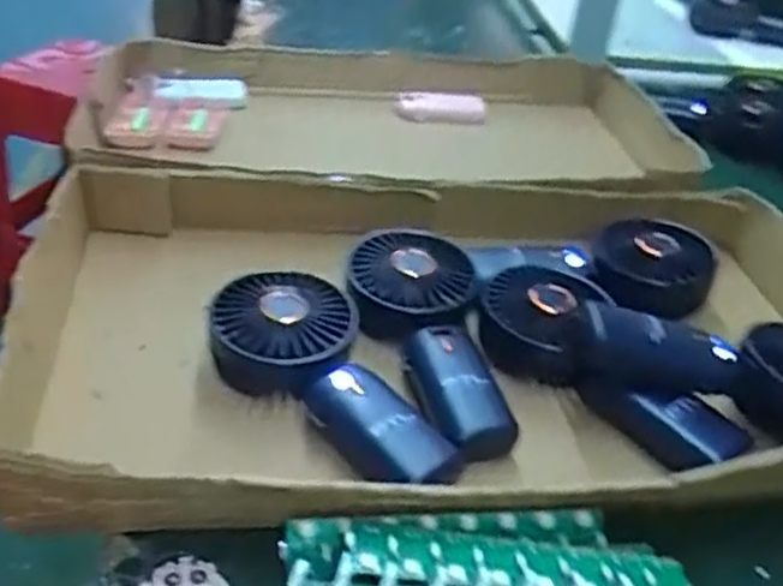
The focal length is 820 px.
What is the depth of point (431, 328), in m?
0.499
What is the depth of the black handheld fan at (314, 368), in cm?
48.0
